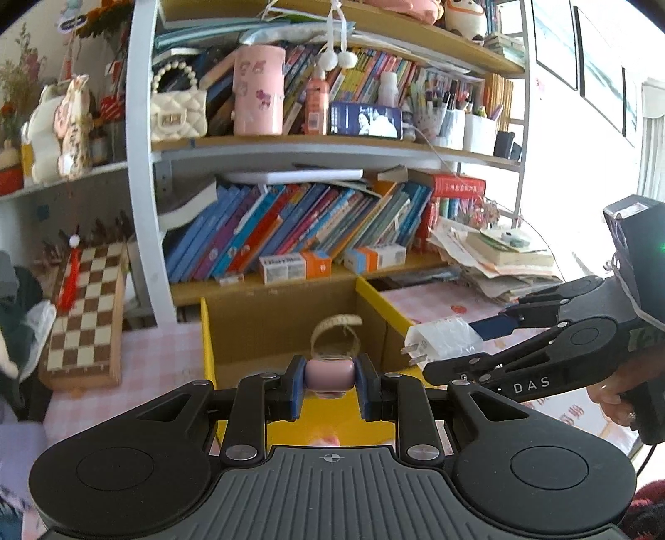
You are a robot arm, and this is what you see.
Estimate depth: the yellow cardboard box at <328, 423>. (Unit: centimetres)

~27cm

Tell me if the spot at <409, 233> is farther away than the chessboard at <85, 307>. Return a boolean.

true

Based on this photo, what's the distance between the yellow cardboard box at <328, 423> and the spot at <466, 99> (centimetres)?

~69cm

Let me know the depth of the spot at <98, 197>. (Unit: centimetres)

~60cm

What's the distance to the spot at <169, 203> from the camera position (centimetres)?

~57cm

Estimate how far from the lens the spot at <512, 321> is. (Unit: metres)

~0.22m

